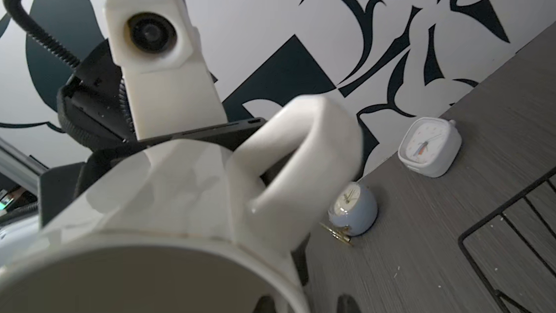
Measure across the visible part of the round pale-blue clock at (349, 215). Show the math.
Physical size ≈ 8.8 cm
Edges: (336, 229), (373, 192)
Size in the image = √((373 - 336)² + (229 - 192)²) = 52 px
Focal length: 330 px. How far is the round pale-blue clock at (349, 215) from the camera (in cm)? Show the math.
Depth = focal length · physical size / size in the image = 330 · 8.8 / 52 = 55.8 cm
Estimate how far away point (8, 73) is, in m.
0.584
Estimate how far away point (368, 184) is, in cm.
65.9
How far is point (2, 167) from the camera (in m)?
0.624
